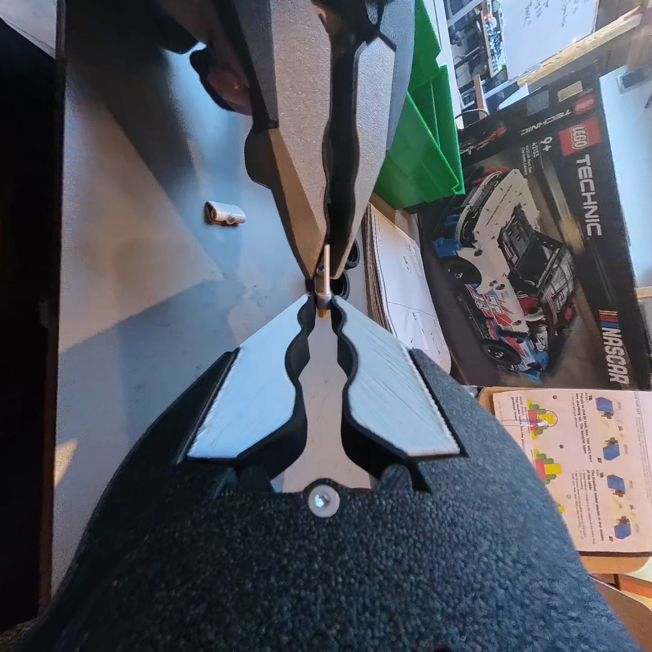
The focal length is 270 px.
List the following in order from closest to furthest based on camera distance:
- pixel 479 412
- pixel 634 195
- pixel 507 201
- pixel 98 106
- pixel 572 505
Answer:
pixel 479 412 → pixel 98 106 → pixel 507 201 → pixel 572 505 → pixel 634 195

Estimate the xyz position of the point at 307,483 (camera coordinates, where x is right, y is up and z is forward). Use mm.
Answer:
(-15, -130, 227)

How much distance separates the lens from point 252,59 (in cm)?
8.8

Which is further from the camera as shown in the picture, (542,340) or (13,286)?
(542,340)

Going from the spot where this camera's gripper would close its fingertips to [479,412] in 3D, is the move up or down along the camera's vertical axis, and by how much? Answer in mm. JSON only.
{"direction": "down", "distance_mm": 38}

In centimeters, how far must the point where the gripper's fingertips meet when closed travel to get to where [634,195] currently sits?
618.9

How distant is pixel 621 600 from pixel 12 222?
91.82 inches

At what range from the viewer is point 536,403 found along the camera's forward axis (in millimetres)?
488

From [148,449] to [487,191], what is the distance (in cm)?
57.0

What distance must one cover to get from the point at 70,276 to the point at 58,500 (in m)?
0.098

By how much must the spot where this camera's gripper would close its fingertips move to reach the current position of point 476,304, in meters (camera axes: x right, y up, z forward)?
(0.255, 0.022, 0.311)

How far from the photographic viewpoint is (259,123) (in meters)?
0.102

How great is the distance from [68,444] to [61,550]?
42mm

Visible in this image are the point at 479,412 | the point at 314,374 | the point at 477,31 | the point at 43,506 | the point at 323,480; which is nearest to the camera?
the point at 479,412

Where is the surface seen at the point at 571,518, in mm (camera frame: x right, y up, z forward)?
(426, -334, 475)

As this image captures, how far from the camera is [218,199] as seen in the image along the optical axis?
0.196 metres

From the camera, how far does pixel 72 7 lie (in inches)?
5.61

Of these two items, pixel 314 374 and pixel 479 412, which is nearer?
pixel 479 412

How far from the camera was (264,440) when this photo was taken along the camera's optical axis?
66 millimetres

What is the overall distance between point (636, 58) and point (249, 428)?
24.163 ft

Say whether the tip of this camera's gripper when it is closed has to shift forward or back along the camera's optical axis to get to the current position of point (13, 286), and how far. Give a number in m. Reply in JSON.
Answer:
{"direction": "back", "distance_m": 0.030}

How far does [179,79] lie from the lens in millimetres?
184

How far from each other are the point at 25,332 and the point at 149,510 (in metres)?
0.129

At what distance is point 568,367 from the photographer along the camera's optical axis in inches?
15.02

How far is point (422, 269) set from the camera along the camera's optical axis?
49.5 centimetres

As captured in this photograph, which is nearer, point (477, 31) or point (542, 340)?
point (542, 340)

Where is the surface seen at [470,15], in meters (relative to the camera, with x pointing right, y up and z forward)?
(1.545, 3.326, 2.933)
